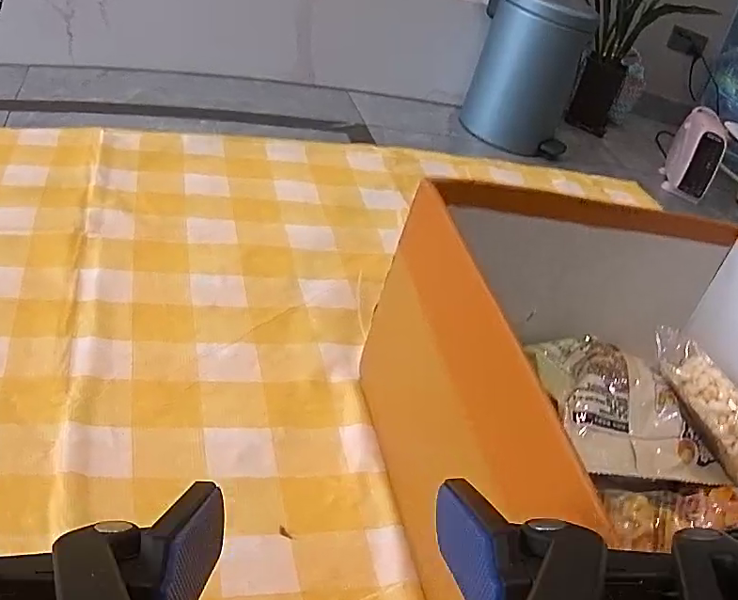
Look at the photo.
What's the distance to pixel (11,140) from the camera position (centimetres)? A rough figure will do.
Around 44 cm
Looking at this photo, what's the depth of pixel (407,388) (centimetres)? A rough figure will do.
Around 29 cm
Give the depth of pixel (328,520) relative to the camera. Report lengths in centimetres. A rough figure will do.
Around 28 cm
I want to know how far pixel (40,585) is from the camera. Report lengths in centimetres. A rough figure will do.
Around 8 cm
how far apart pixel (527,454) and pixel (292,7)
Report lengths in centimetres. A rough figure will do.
Around 152 cm
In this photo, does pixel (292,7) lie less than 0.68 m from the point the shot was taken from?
No
